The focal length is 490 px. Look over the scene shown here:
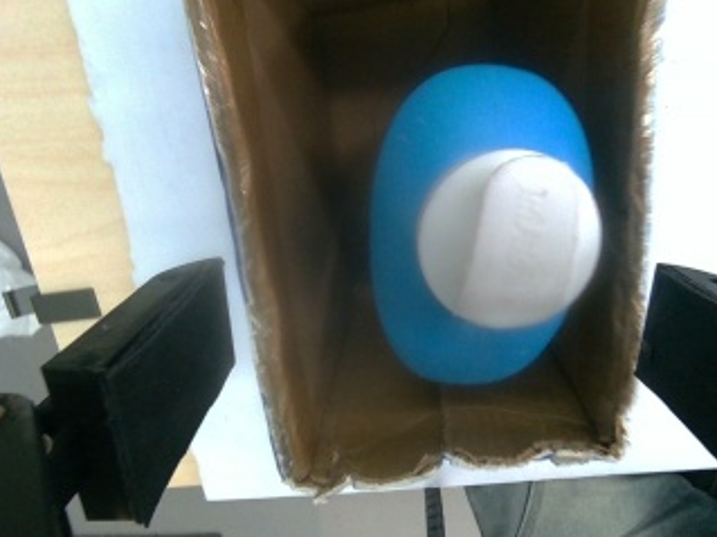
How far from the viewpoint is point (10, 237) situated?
42.59 inches

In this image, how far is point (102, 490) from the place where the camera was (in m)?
0.070

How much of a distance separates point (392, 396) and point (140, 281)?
216mm

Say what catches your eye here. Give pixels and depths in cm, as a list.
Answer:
- box (282, 335): 13.3 cm
- blue bottle (416, 302): 11.1 cm

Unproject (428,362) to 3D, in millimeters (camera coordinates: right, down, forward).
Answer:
(18, 24, 122)

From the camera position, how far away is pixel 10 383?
1.195 metres

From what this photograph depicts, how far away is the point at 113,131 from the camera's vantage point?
286 millimetres

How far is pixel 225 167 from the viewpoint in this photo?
11.6cm

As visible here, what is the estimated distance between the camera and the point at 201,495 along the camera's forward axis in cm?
109.2

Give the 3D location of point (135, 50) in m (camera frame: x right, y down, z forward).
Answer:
(-0.122, -0.120, 0.273)

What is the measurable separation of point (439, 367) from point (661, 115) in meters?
0.216

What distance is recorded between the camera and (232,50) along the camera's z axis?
0.385 ft

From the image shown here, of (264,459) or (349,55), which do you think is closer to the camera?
(349,55)

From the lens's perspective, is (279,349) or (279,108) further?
(279,108)

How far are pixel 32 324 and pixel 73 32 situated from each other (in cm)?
105.1

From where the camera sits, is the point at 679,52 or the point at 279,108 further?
the point at 679,52

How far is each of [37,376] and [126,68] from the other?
3.811 ft

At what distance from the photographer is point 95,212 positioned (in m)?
0.317
